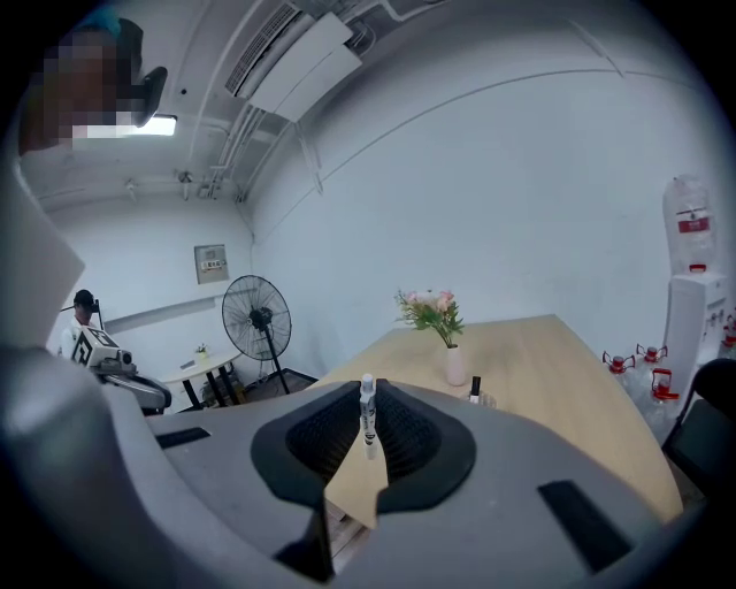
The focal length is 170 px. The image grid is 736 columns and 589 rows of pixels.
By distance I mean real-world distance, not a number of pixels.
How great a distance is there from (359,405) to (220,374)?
79.21 inches

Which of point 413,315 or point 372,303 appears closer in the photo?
point 413,315

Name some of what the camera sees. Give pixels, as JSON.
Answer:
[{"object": "small round table", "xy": [208, 368]}, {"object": "white air conditioner", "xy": [300, 56]}, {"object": "white wall", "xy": [518, 173]}]

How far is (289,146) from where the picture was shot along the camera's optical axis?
5.462 ft

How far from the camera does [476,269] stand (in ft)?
2.847

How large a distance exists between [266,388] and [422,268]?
255.1cm

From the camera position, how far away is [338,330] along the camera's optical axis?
160.0cm

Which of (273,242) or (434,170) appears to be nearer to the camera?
(434,170)

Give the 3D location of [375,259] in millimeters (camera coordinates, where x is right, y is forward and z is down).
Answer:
(52, 1240, -248)

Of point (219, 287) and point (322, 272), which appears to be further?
point (219, 287)

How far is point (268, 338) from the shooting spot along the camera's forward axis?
141.3cm

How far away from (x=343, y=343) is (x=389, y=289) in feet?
2.418

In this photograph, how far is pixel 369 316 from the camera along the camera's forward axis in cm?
135.8

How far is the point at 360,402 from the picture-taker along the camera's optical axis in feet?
0.330

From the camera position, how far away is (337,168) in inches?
51.56

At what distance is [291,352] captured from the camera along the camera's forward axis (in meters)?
2.290

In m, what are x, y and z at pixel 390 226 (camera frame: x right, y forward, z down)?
(0.150, 1.127, -0.459)

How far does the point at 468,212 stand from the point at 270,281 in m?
2.420
